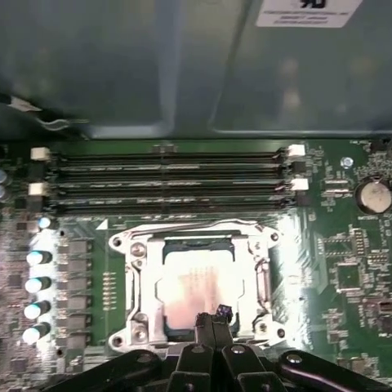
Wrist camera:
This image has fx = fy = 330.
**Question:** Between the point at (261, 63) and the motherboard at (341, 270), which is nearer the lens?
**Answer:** the point at (261, 63)

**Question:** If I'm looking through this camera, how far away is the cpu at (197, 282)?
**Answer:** 18.4 cm

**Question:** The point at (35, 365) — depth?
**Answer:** 17.7 cm

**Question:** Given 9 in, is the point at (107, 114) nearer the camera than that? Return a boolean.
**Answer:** true

